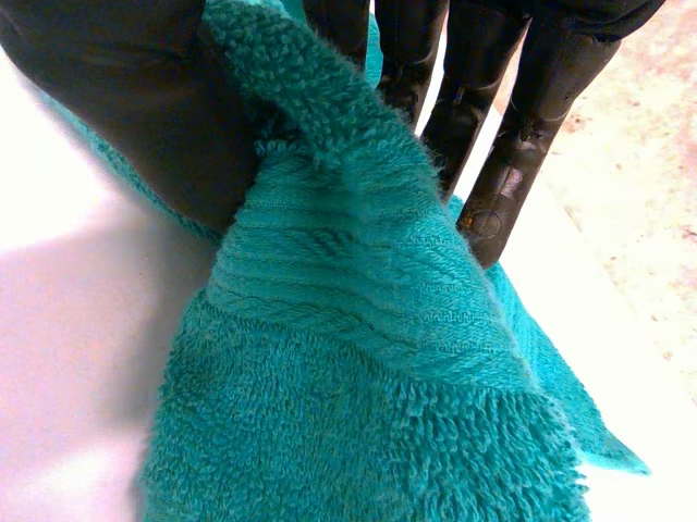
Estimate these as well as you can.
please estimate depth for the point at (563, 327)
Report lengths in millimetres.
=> 362 mm
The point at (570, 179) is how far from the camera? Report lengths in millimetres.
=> 602 mm
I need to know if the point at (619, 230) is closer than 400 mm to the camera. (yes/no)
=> no
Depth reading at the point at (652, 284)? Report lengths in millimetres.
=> 569 mm
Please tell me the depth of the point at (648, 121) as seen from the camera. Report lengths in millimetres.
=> 536 mm
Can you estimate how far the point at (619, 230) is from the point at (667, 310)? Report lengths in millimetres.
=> 123 mm
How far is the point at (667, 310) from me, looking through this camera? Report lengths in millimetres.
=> 566 mm
